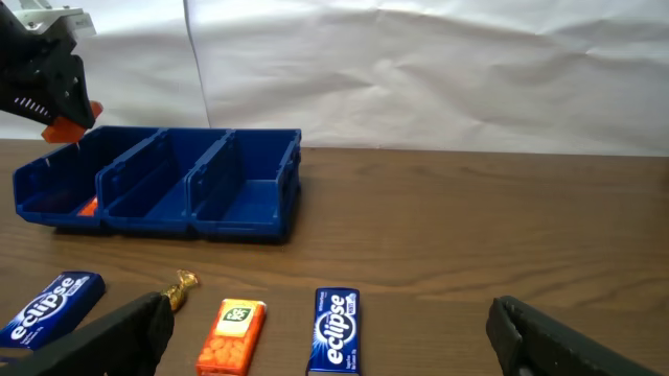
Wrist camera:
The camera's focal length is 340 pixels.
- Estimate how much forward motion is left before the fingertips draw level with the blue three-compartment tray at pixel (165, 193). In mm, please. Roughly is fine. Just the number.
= 344
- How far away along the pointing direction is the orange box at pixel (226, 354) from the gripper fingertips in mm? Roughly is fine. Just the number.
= 91
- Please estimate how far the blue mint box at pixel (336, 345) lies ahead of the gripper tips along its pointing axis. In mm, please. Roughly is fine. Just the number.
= 94
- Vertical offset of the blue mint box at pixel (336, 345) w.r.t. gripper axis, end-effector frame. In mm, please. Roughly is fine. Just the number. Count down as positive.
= +145
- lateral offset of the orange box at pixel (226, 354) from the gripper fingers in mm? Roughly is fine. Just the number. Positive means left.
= +81
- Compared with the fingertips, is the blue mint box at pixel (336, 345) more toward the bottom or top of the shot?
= bottom
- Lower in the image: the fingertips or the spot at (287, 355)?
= the spot at (287, 355)
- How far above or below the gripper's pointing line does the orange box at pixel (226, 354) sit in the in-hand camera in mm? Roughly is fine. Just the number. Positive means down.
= +153
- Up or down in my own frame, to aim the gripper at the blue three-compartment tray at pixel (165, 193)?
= down
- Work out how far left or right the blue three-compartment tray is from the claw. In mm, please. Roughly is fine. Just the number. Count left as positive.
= +242
